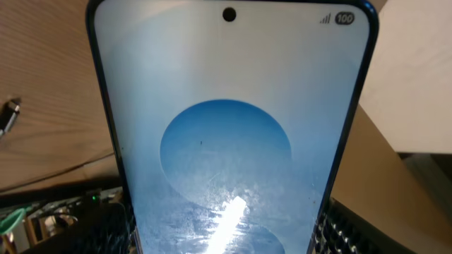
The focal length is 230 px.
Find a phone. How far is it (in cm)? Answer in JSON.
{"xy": [231, 76], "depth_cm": 6.8}
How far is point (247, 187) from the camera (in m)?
0.085
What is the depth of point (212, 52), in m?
0.065
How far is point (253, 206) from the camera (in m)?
0.088
